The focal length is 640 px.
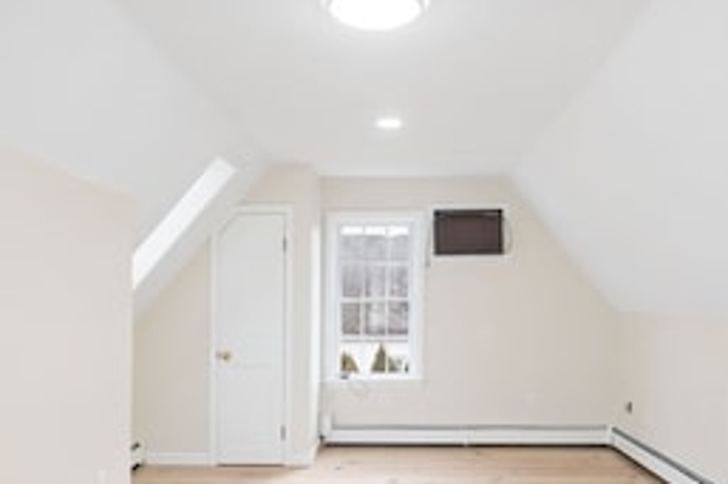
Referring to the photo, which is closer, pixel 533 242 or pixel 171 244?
pixel 171 244

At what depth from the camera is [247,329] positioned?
4804 mm

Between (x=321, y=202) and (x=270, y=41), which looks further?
(x=321, y=202)

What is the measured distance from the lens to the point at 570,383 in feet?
17.8

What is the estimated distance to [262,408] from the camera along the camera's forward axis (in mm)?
4747

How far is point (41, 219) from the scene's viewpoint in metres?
2.48

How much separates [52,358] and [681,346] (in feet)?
12.6

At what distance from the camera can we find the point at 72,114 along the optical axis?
245 cm

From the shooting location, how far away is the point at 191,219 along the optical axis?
4349 mm

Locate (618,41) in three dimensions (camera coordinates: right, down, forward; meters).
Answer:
(0.97, -0.75, 2.59)

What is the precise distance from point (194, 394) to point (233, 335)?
1.82ft

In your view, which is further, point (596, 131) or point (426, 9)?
point (596, 131)

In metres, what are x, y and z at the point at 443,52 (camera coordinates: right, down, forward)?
(0.31, -0.75, 2.72)

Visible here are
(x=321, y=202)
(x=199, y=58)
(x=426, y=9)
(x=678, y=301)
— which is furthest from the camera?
(x=321, y=202)

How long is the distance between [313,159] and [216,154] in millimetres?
1048

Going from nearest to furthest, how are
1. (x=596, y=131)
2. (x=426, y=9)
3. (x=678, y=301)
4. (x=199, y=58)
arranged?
(x=426, y=9), (x=199, y=58), (x=596, y=131), (x=678, y=301)

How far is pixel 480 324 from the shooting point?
17.9 feet

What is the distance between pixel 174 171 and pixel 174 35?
1078 millimetres

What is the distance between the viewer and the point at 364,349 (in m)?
5.52

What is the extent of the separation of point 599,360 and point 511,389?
79cm

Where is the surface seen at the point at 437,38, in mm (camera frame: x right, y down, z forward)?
(272, -765, 2569)

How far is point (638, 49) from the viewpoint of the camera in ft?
8.38

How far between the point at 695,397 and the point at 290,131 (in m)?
3.06
